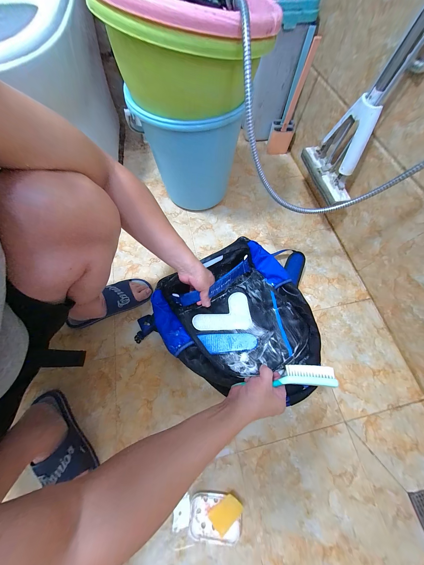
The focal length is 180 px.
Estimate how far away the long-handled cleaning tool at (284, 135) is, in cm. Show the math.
Edge pixels: (315, 35), (280, 154)
Actual span across the line of sight ~ 51.7 cm
Apparent span = sqrt((315 - 280)**2 + (154 - 35)**2) = 124 px
Depth = focal length * actual span / apparent span = 180 * 51.7 / 124 = 75.0 cm
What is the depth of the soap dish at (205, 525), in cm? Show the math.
Edge pixels: (215, 491), (215, 543)
Actual span across the line of sight ~ 11.8 cm
Apparent span = 543 - 491 = 52 px
Depth = focal length * actual span / apparent span = 180 * 11.8 / 52 = 40.8 cm
